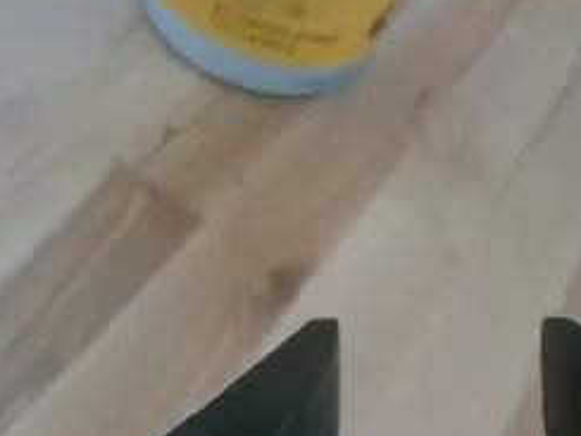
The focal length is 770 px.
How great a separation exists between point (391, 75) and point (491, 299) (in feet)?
0.392

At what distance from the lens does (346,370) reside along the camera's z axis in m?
0.264

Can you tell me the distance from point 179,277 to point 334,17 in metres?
0.114

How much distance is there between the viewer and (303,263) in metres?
0.286

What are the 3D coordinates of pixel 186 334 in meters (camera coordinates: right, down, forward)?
(-0.033, 0.038, 0.259)

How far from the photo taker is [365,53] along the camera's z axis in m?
0.331

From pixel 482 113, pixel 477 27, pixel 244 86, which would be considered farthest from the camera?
pixel 477 27

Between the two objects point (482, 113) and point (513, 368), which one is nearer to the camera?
point (513, 368)

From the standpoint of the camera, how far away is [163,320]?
26.0cm

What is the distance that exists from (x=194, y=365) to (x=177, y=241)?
0.155 feet

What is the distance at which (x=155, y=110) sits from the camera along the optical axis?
0.310 m

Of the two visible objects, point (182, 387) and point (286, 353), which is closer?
point (286, 353)

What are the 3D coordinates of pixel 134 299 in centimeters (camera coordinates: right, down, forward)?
(-5.1, 2.7, 26.2)

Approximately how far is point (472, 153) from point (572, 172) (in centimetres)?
5.2

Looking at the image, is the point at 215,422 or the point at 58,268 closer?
the point at 215,422

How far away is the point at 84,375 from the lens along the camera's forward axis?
24.3 centimetres

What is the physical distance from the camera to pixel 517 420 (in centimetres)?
26.8

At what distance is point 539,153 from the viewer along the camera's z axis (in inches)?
13.81

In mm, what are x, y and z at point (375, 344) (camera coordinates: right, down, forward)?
(30, 45, 273)

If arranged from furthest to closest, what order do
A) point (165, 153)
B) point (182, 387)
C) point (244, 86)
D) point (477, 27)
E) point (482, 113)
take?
point (477, 27)
point (482, 113)
point (244, 86)
point (165, 153)
point (182, 387)

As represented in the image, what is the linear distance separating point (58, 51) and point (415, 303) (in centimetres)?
17.1

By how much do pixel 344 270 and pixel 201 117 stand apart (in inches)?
3.35

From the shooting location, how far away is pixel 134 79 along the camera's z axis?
316mm
